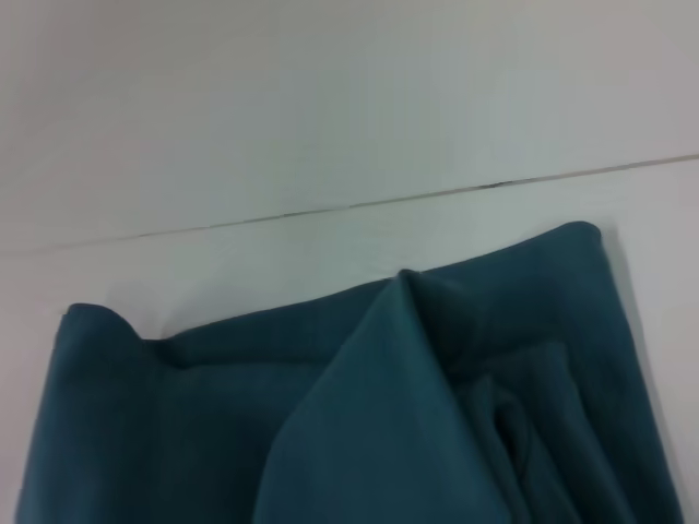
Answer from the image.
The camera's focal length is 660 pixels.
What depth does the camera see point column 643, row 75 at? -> 31.3cm
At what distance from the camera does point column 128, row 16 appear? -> 57.8cm
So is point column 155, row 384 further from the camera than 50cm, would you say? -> No
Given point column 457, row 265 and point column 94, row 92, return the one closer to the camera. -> Point column 457, row 265
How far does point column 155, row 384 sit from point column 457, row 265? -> 15.2cm
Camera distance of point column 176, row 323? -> 36.0cm
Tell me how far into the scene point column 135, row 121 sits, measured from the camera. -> 48.4cm
